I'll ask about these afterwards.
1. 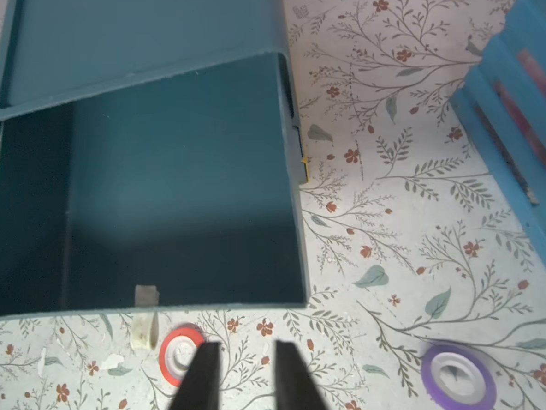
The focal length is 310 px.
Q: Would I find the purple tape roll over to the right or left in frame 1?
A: right
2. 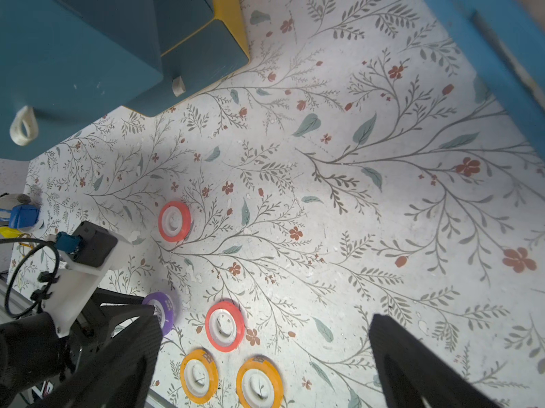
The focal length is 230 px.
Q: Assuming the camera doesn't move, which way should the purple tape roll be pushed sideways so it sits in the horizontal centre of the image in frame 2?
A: right
